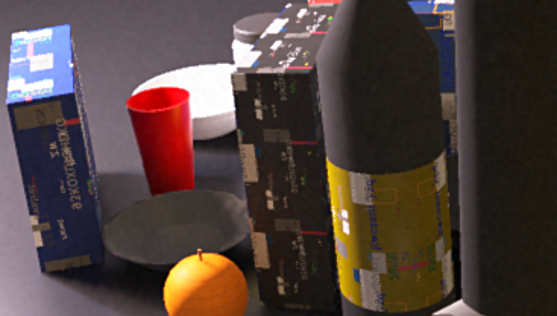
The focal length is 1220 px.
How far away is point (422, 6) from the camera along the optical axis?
46.26 inches

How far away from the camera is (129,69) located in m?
1.617

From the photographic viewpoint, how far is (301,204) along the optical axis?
3.229 feet

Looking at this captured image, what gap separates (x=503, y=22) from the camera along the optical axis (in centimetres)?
64.0

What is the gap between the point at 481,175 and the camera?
0.687 metres

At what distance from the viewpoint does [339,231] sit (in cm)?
93.8

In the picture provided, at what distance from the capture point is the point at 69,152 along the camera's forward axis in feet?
3.562

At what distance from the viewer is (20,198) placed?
128.3 centimetres

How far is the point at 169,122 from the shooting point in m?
1.203

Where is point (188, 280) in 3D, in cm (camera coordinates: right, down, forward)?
(-7.2, 9.8, 97.5)
